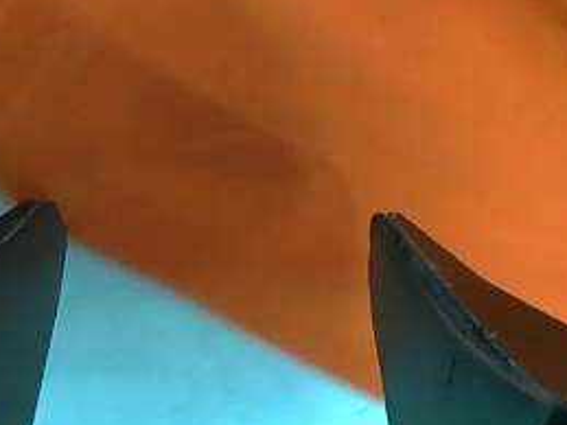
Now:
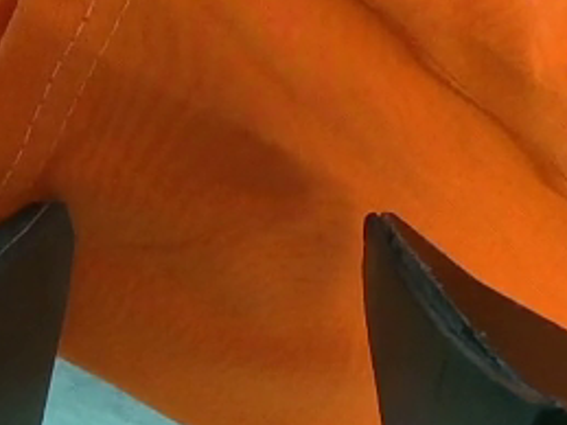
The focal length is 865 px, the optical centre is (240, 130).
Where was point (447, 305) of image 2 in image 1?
on the gripper
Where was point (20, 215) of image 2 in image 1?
on the gripper
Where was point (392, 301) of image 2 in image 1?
on the gripper
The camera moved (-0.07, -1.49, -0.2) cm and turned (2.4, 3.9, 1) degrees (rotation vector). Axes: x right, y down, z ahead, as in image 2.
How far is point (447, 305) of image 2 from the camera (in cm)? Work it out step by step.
In image 1: it moves with the camera, so can't triangulate
Depth ~ 9.8 cm
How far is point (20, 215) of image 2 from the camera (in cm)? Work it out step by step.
In image 1: it moves with the camera, so can't triangulate
Depth ~ 13.6 cm
